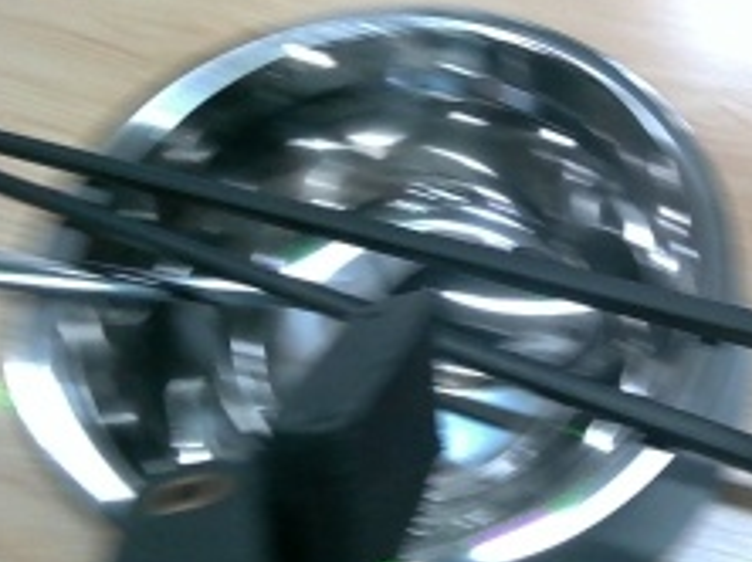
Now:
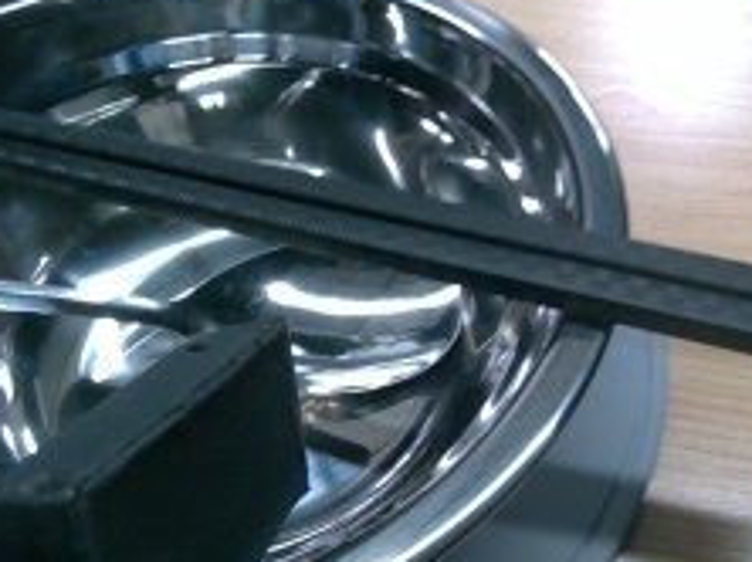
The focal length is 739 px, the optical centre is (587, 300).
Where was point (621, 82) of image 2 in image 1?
[719, 95]
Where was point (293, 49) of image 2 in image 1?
[464, 86]
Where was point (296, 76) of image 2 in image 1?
[467, 107]
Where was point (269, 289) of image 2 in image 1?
[439, 286]
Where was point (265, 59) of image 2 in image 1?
[443, 92]
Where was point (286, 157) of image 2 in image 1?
[448, 173]
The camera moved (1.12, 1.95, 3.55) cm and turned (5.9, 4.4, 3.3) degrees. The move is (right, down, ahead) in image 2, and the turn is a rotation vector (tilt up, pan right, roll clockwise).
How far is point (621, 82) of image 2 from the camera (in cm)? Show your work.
In image 1: (719, 95)
Lens distortion: small
With the camera's turn undone = (719, 95) rotated by (-5.9, -4.4, -3.3) degrees = (649, 171)
Shift in y = 171 − 82 = 89 px
Pixels from centre = 171 − 300 = -129 px
Depth = (focal length × move down − pixels from centre × move ahead) ÷ shift = (739 × 1.95 − (-129) × 3.55) ÷ 89 = (1441.05 − (-457.95)) ÷ 89 = 1899 ÷ 89 = 21.3 cm
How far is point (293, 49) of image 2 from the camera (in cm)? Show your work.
In image 1: (464, 86)
Lens distortion: small
With the camera's turn undone = (464, 86) rotated by (-5.9, -4.4, -3.3) degrees = (398, 173)
Shift in y = 173 − 49 = 124 px
Pixels from centre = 173 − 300 = -127 px
Depth = (focal length × move down − pixels from centre × move ahead) ÷ shift = (739 × 1.95 − (-127) × 3.55) ÷ 124 = (1441.05 − (-450.85)) ÷ 124 = 1891.9 ÷ 124 = 15.3 cm
